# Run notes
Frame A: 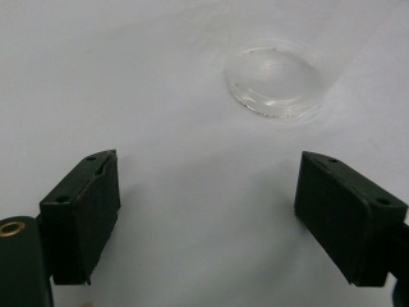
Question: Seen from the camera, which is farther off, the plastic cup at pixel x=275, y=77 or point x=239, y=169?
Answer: plastic cup at pixel x=275, y=77

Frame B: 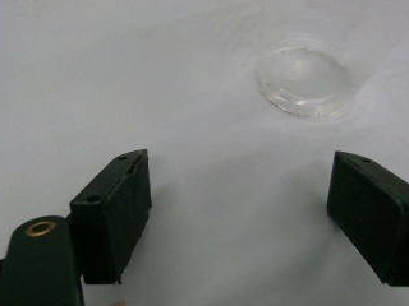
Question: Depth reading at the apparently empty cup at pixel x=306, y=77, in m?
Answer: 0.133

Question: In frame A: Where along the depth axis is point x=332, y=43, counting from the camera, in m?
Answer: 0.156

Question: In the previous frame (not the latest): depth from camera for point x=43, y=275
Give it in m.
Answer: 0.044

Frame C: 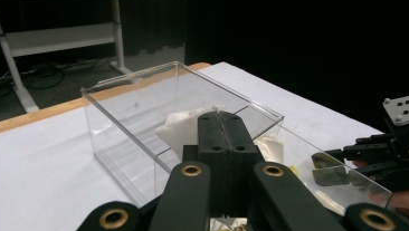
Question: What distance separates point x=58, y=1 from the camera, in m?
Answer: 1.635

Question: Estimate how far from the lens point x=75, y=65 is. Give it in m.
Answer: 1.948

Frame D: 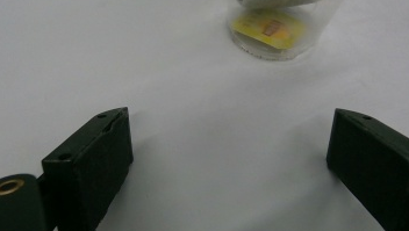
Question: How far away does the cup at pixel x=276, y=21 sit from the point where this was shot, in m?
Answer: 0.126

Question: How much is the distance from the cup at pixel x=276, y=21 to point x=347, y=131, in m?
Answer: 0.072

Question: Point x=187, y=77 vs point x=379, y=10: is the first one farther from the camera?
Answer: no

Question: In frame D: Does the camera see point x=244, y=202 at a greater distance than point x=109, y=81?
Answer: no

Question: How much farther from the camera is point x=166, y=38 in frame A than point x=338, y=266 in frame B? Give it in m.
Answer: 0.057

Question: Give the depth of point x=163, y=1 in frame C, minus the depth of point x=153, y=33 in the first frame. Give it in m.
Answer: 1.967

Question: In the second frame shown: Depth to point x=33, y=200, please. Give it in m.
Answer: 0.102

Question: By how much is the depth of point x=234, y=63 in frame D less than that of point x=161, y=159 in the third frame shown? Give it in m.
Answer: 0.085

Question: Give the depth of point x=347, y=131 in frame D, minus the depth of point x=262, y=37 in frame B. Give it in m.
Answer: -0.072

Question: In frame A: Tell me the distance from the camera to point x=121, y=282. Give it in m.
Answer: 0.086

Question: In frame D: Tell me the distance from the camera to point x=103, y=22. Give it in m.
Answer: 0.131

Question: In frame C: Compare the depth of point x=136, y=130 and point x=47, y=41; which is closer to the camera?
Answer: point x=136, y=130

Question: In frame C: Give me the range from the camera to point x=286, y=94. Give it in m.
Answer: 0.576

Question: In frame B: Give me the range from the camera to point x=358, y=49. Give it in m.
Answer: 0.145

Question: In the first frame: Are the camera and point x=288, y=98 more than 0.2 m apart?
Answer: no

